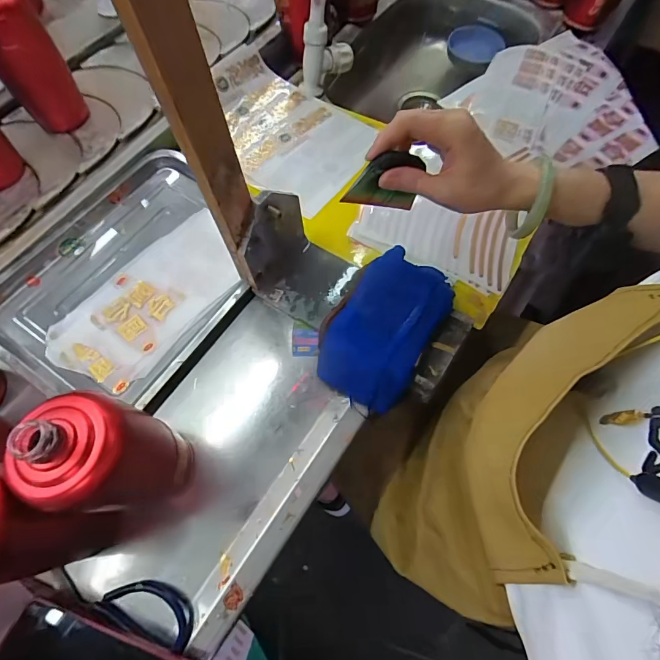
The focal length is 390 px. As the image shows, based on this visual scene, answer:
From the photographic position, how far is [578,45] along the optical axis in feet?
2.339

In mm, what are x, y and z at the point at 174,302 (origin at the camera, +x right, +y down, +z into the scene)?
(-196, -35, 490)

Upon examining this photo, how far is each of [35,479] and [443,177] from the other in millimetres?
385

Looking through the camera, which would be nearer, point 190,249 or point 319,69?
point 190,249

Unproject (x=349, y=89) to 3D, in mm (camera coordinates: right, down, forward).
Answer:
(42, -510, 823)

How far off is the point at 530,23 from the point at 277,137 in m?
0.606

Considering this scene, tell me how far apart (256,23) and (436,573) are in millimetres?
891

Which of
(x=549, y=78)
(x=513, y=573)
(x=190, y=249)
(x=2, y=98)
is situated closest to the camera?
(x=513, y=573)

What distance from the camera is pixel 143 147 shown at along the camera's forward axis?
1.847ft

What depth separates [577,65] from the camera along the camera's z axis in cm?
67.9

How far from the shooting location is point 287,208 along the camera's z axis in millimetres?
433

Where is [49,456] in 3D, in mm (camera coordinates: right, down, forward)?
(-182, 82, 253)

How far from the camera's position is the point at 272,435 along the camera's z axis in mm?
425

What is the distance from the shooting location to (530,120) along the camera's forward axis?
1.995 ft

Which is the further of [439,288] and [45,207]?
[45,207]

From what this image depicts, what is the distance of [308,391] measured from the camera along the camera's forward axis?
448mm

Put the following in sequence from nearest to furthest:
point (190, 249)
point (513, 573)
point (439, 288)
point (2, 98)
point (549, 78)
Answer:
point (513, 573) → point (439, 288) → point (190, 249) → point (2, 98) → point (549, 78)

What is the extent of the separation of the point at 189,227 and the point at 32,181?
0.237 m

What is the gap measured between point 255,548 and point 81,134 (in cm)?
61.5

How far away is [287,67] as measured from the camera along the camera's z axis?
2.248 feet

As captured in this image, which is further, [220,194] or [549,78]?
[549,78]

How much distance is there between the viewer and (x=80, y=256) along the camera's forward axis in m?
0.513

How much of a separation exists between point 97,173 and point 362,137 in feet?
1.273
